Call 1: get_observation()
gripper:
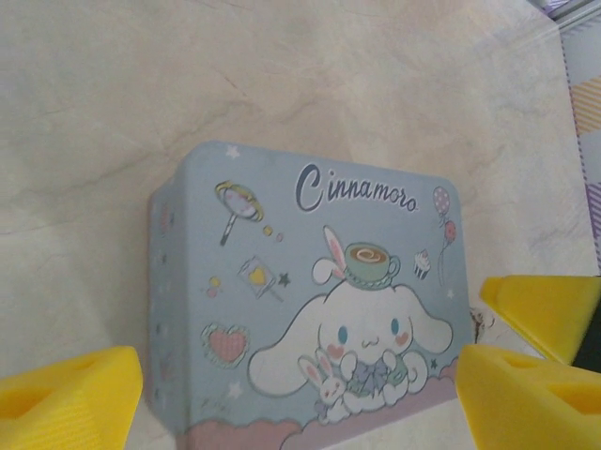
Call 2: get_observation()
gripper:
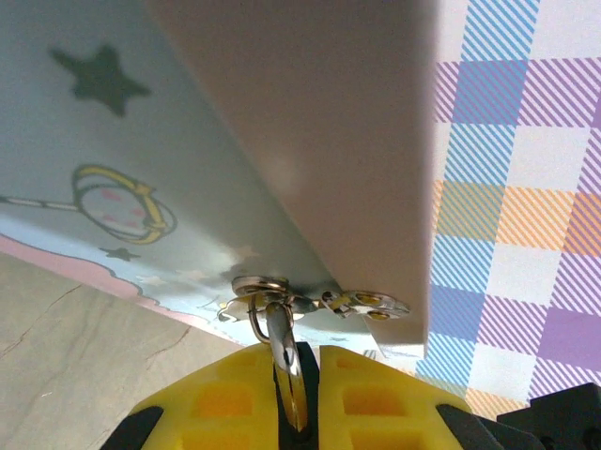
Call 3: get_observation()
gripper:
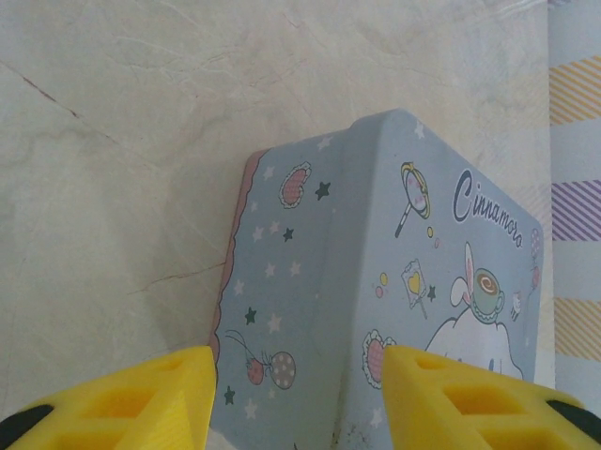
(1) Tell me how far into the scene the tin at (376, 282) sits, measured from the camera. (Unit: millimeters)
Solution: 107
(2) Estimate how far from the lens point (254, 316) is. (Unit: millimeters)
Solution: 132
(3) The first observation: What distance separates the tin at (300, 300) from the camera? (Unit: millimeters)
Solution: 158
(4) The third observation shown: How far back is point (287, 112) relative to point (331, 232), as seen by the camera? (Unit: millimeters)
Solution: 71
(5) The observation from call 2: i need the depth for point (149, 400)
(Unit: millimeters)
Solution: 64
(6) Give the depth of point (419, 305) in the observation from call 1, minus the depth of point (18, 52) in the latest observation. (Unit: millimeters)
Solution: 87
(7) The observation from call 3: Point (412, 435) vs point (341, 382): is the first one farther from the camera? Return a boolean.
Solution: False
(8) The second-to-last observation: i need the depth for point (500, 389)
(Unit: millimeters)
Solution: 610
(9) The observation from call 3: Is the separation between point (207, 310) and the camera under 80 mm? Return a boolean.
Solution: False
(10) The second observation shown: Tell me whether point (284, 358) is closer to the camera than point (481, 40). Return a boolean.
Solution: True
